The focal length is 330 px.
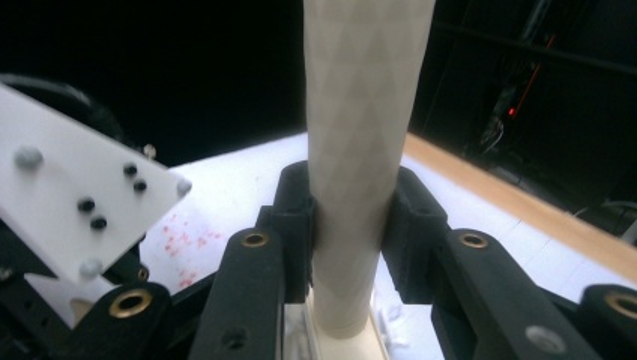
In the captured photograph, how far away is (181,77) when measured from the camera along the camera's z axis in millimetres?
687

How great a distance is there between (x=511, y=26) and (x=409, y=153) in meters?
1.145

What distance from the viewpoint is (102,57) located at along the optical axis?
1.894ft

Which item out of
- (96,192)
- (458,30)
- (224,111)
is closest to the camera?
(96,192)

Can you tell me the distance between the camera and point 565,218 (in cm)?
38.8

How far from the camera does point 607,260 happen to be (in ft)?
1.096

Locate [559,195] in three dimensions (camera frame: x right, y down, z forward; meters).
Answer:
(1.140, 0.070, 1.519)

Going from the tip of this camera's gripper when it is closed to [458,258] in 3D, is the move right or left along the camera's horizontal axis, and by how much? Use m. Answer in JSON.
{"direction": "right", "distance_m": 0.020}

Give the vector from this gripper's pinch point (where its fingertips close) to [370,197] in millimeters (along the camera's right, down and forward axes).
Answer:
(5, -4, -29)

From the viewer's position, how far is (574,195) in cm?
147.1

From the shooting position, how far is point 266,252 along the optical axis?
0.069m

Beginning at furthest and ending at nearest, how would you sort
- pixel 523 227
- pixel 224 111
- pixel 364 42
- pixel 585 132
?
pixel 585 132
pixel 224 111
pixel 523 227
pixel 364 42

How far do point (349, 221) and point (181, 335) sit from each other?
4.7cm

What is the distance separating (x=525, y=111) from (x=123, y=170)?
1.940 m

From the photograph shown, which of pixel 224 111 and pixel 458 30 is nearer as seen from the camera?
pixel 224 111

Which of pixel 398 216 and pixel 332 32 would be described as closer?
pixel 332 32

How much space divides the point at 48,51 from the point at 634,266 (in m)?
0.841

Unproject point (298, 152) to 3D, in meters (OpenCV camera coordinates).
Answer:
(-0.025, -0.037, 0.425)

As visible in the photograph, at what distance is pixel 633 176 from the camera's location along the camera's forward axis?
4.113ft

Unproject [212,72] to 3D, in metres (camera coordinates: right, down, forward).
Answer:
(-0.235, -0.244, 0.730)

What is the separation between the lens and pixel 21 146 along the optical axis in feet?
0.287

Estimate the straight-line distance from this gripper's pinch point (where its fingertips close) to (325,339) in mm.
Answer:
70

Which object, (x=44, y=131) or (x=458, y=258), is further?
(x=44, y=131)

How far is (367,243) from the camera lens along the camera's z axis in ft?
0.308

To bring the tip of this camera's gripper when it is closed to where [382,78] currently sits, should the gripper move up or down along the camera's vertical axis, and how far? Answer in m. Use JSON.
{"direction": "up", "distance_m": 0.029}

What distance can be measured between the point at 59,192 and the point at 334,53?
90mm

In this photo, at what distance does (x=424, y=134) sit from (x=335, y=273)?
137.4cm
